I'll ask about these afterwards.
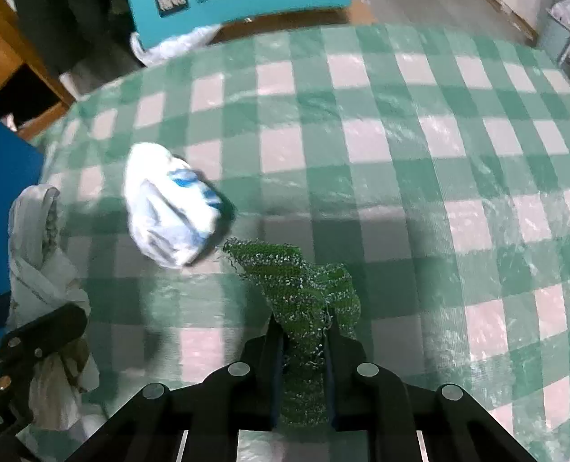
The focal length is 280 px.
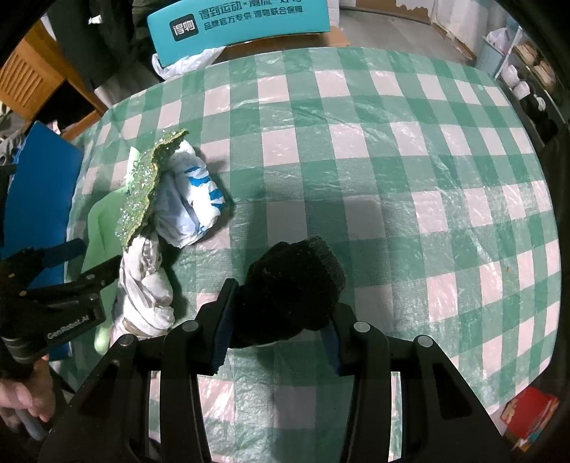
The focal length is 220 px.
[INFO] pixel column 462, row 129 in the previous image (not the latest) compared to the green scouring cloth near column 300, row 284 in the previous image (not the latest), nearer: the green scouring cloth near column 300, row 284 in the previous image (not the latest)
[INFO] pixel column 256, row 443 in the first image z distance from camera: 4.9in
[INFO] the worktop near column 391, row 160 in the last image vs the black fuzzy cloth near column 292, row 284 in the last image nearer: the black fuzzy cloth
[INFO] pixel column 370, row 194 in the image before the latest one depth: 6.7in
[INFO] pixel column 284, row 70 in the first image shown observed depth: 8.0in
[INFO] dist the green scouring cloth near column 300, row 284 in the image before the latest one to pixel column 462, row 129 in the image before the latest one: 7.0in
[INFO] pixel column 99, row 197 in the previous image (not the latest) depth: 7.9in
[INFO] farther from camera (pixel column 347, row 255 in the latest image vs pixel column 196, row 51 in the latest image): pixel column 196, row 51 in the latest image
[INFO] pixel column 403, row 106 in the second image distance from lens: 6.4in
